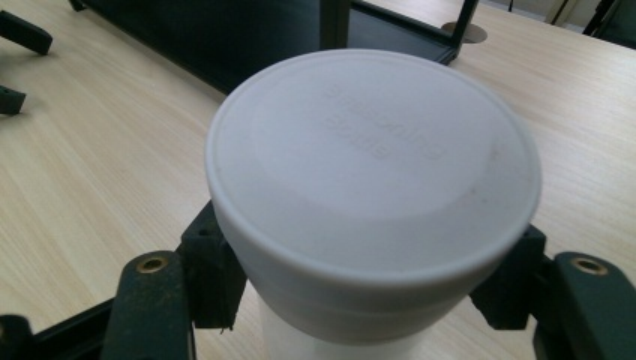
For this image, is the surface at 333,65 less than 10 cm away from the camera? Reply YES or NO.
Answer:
YES.
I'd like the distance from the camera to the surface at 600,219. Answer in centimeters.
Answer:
Close to 20.5 cm.
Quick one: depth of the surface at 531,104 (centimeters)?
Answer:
The surface at 531,104 sits about 27.7 cm away.
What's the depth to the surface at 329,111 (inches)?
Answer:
That's 2.7 in.
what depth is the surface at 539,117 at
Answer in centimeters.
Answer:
About 26.6 cm from the camera.
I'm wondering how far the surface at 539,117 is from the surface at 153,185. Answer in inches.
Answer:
Just about 12.0 in.
